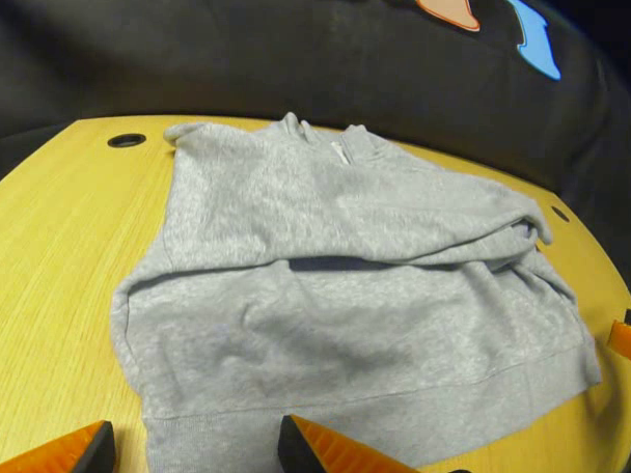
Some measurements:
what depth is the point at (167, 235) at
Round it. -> 0.22 m
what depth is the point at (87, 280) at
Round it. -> 0.18 m
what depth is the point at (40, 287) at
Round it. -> 0.17 m
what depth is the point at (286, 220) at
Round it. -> 0.23 m
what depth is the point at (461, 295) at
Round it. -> 0.24 m
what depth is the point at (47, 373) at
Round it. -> 0.12 m
